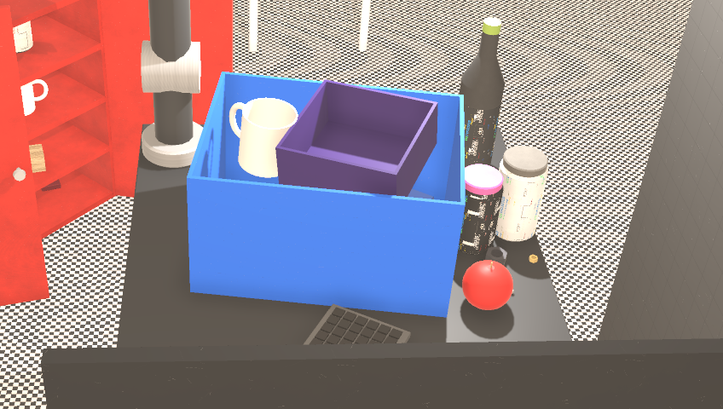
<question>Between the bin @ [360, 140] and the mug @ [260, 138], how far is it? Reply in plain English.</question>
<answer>It's about 0.18 m.</answer>
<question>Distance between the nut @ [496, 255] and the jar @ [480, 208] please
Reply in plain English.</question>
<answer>About 0.11 m.</answer>
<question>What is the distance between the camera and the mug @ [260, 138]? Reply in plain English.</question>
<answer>Roughly 1.66 m.</answer>
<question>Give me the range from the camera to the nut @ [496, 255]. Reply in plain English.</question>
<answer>Close to 1.82 m.</answer>
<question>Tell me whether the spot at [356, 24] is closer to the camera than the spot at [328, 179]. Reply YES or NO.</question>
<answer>NO</answer>
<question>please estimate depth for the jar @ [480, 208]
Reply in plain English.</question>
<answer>That's 1.76 m.</answer>
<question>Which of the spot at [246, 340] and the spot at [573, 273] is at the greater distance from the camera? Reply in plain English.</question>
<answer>The farther one is the spot at [573, 273].</answer>
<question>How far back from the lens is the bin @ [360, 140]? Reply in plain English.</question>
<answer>The camera is 1.76 m from the bin @ [360, 140].</answer>
